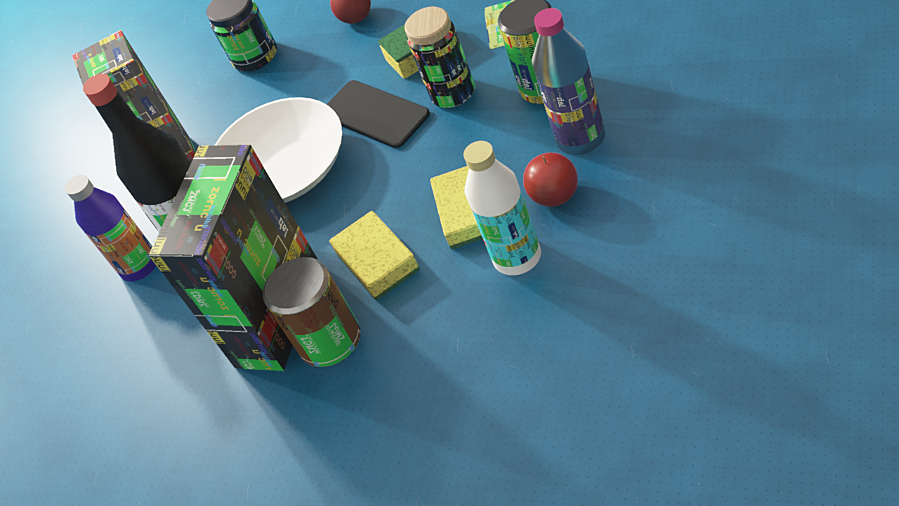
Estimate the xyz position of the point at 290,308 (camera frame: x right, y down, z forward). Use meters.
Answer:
(-0.164, 0.057, 1.208)

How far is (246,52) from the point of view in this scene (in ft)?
5.308

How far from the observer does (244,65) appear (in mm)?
1637

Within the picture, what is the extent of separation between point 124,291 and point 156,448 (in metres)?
0.247

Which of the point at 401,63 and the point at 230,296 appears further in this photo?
the point at 401,63

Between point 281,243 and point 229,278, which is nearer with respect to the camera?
point 229,278

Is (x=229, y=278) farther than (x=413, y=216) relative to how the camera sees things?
No

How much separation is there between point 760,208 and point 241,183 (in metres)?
0.552

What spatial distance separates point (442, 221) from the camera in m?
1.338

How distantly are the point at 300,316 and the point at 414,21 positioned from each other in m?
0.419

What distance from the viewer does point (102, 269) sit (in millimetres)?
1485

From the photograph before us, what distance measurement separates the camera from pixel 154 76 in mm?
1706

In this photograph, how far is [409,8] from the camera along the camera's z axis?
1.641 meters

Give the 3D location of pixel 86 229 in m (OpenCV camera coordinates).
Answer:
(-0.428, -0.028, 1.381)

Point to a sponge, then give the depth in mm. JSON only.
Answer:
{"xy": [374, 255], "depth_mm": 1332}

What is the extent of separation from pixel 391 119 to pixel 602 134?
0.282m

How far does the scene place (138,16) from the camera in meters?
1.815

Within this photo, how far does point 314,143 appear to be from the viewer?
4.967ft
